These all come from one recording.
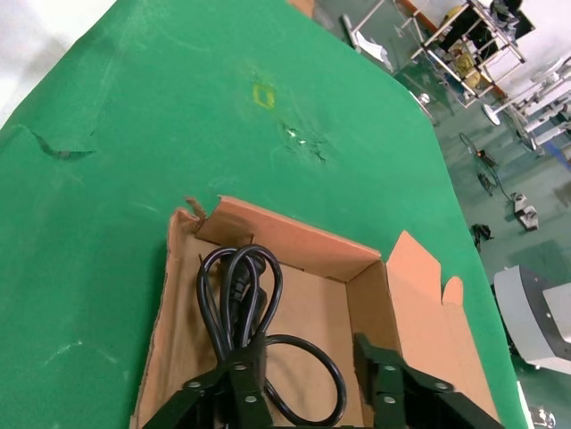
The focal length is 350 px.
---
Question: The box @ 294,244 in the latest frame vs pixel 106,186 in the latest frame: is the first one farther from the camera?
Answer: yes

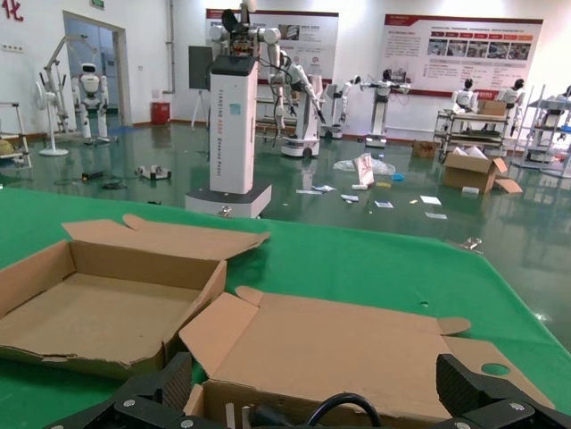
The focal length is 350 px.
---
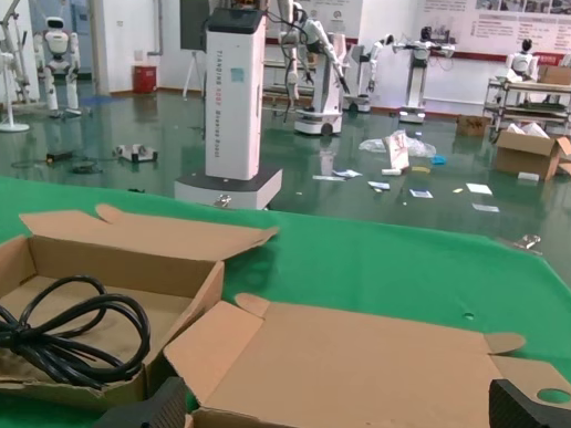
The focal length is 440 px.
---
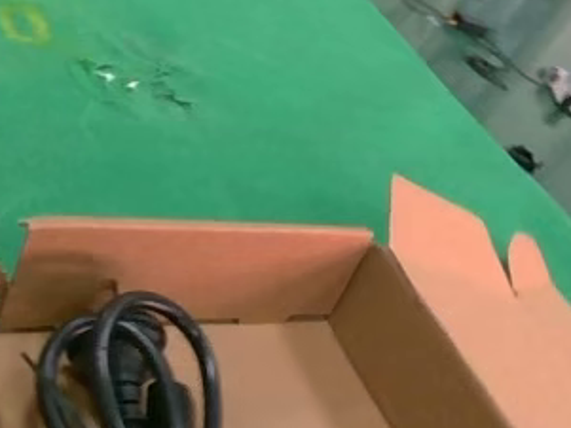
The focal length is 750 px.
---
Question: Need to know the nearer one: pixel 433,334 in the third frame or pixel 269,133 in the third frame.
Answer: pixel 433,334 in the third frame

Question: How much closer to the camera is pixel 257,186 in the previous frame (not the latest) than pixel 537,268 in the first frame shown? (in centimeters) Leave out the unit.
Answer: 46.6

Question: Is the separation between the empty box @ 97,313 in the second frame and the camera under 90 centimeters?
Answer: yes

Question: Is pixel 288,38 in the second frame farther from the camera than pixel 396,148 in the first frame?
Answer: yes

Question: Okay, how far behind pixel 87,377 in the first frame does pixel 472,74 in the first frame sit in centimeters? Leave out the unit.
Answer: 387.0

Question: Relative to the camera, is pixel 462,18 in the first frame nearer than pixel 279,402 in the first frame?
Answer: no

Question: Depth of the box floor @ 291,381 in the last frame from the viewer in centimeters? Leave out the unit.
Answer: 34.1

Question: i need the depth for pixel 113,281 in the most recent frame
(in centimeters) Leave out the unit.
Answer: 28.9

